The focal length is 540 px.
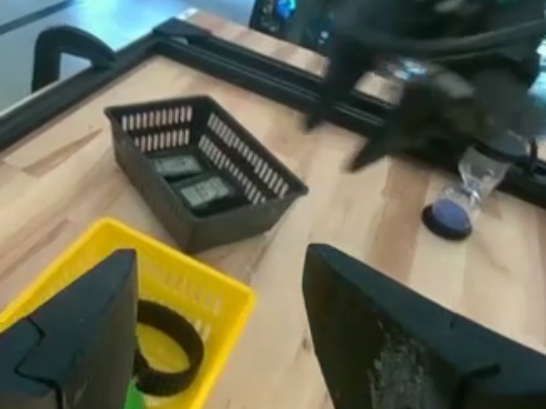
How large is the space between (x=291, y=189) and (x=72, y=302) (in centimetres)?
36.8

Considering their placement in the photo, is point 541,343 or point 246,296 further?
point 541,343

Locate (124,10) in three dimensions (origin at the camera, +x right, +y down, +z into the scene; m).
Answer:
(-0.818, -1.073, 2.852)

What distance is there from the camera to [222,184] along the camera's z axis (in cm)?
48.4

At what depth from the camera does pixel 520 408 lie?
56mm

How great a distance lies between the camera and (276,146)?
1.912 ft

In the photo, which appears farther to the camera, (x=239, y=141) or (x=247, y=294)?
(x=239, y=141)

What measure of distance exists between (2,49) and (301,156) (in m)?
2.145

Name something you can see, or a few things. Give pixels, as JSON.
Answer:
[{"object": "yellow tray", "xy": [147, 284]}]

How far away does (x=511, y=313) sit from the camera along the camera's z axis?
48.1cm

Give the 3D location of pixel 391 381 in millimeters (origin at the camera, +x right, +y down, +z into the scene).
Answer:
(15, 24, 78)

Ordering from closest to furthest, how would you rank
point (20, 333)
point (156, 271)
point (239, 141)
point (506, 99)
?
point (20, 333) < point (506, 99) < point (156, 271) < point (239, 141)

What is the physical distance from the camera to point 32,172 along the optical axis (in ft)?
1.441

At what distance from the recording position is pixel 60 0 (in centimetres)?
274.9

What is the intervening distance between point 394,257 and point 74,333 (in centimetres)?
44.6

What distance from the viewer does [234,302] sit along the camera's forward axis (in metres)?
0.335

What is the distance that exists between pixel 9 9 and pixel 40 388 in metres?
2.987

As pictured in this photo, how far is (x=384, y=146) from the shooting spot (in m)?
0.364
